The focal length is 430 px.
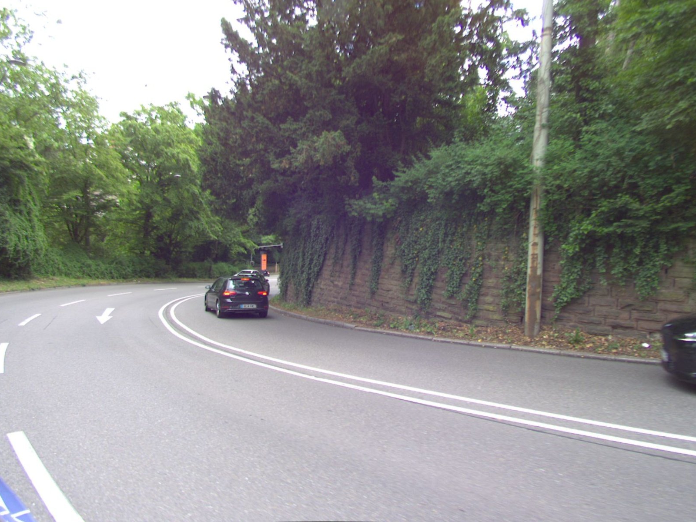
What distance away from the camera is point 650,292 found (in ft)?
26.5

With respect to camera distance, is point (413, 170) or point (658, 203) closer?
point (658, 203)

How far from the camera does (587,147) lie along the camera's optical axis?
31.7ft

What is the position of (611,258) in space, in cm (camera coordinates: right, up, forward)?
(507, 5, 860)

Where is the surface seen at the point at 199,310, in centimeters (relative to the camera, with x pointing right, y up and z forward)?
(-601, -196, 1734)

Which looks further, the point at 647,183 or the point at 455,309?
the point at 455,309

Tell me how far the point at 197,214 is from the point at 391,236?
29801mm

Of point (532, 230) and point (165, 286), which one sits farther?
point (165, 286)

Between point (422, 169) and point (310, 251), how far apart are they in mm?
6501

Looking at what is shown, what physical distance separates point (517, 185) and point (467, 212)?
1.57 metres

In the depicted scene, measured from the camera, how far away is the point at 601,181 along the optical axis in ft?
25.9

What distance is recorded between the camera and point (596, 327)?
28.6 ft

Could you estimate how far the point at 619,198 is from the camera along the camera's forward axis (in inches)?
323

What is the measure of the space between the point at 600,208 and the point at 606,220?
31cm

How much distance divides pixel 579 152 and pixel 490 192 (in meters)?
1.93

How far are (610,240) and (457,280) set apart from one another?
3.30 m

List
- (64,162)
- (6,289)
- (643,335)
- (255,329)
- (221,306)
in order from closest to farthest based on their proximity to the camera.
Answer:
(643,335)
(255,329)
(221,306)
(6,289)
(64,162)

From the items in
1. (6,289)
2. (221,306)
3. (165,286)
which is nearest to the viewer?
(221,306)

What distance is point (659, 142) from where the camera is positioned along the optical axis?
7787mm

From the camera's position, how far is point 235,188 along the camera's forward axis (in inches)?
804

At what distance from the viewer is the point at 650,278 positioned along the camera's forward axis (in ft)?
26.6

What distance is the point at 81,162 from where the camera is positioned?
27.5 metres

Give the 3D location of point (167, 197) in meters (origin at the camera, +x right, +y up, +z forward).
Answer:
(-18.31, 6.29, 43.22)
